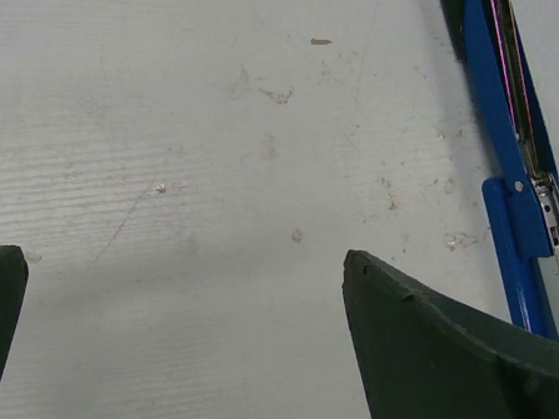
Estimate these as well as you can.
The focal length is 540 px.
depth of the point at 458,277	33.1 centimeters
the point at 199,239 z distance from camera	27.8 centimeters
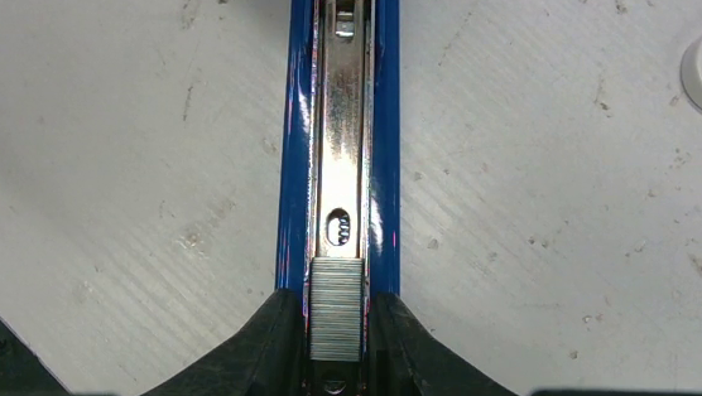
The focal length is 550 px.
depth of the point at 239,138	16.9 centimeters
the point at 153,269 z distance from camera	16.4 centimeters
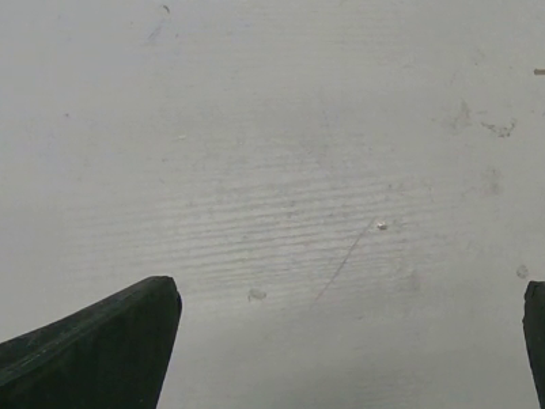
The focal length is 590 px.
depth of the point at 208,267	30.1 centimeters
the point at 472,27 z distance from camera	31.0 centimeters
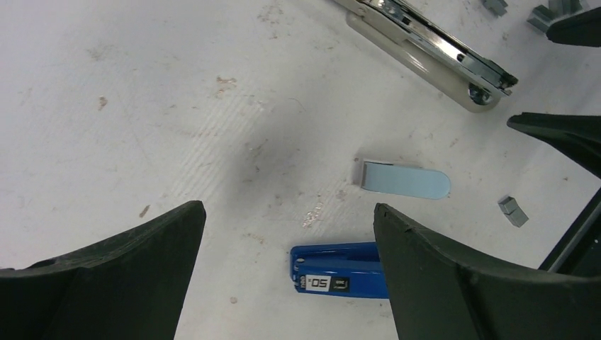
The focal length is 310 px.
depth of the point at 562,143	19.9 centimeters
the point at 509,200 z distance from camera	28.7 centimeters
